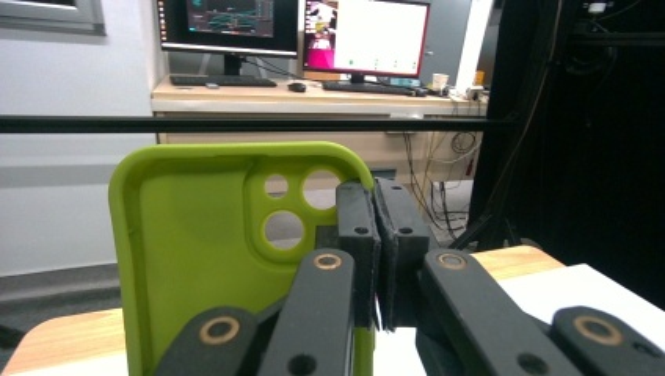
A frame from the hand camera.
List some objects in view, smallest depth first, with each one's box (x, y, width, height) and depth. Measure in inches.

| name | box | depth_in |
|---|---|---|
| black keyboard | [169, 75, 109, 13] | 54.8 |
| computer monitor | [157, 0, 143, 75] | 60.8 |
| black keyboard | [322, 81, 90, 15] | 64.8 |
| computer monitor | [303, 0, 127, 83] | 66.3 |
| white cup | [431, 74, 18, 18] | 75.3 |

